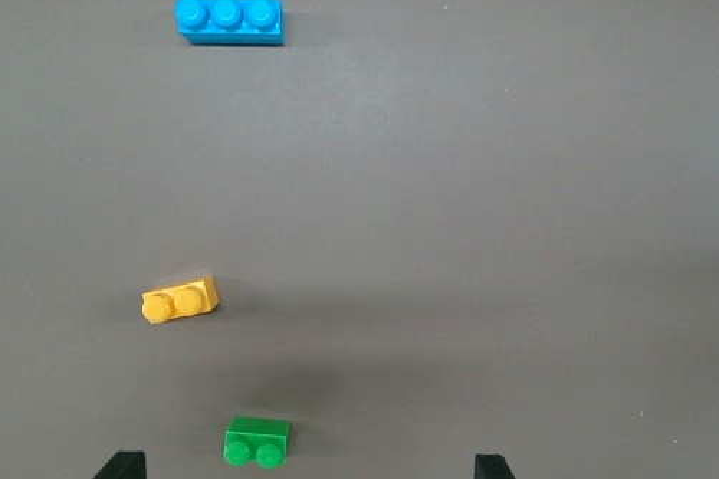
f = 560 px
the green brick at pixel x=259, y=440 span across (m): 0.062
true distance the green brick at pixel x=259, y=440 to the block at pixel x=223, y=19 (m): 0.407
